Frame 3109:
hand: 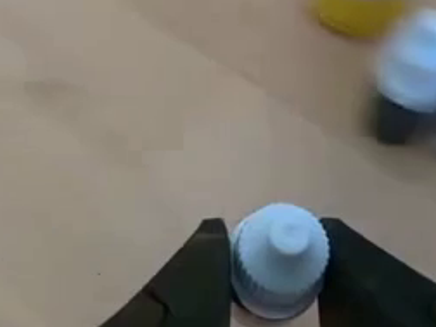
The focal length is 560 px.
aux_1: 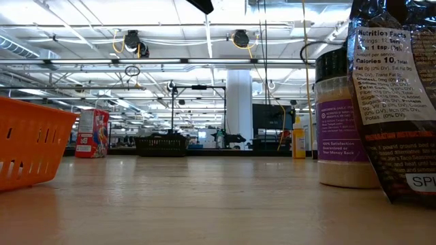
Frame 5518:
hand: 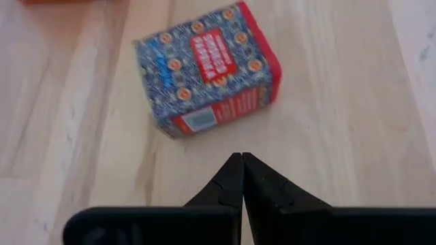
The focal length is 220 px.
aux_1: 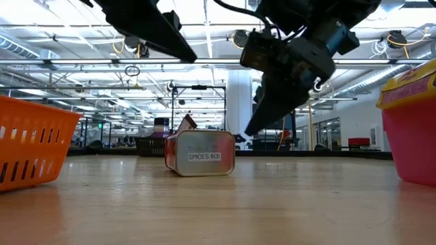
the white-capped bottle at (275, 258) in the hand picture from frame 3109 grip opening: 1.5 centimetres
